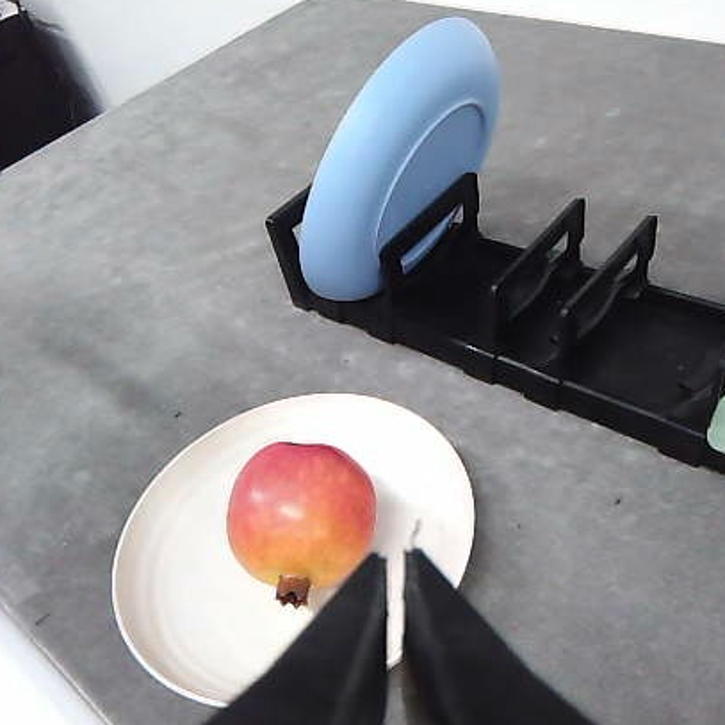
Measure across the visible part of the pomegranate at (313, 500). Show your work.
Physical size: about 7.6 cm
Edge pixels: (250, 572), (350, 459)
Apparent size = sqrt((350 - 250)^2 + (572 - 459)^2) = 151 px
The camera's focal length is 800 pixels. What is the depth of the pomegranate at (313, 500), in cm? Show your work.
Distance from the camera = focal length * physical size / apparent size = 800 * 7.6 / 151 = 40.3 cm
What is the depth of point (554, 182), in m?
0.677
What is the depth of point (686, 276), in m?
0.567
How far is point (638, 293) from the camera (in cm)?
54.0
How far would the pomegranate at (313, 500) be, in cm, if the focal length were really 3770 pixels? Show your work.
Distance from the camera = focal length * physical size / apparent size = 3770 * 7.6 / 151 = 189.7 cm
